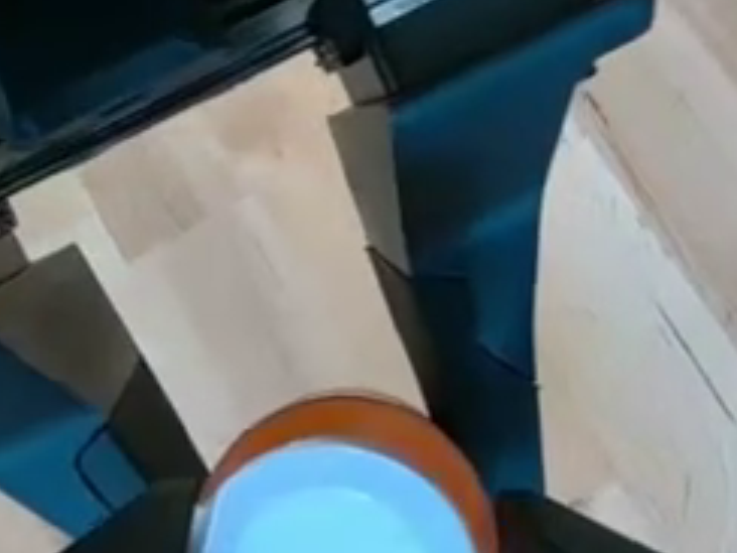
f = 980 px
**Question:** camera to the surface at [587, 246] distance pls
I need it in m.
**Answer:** Its depth is about 0.286 metres.

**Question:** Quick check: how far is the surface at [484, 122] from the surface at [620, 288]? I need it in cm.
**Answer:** Around 18.7 centimetres.

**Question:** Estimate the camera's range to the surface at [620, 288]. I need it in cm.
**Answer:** That's 28.2 centimetres.

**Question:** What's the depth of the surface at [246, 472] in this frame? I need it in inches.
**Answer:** About 3.6 inches.

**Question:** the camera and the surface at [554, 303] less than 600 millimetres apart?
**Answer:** Yes.

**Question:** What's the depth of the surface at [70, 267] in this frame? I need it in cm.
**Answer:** 12.6 centimetres or so.

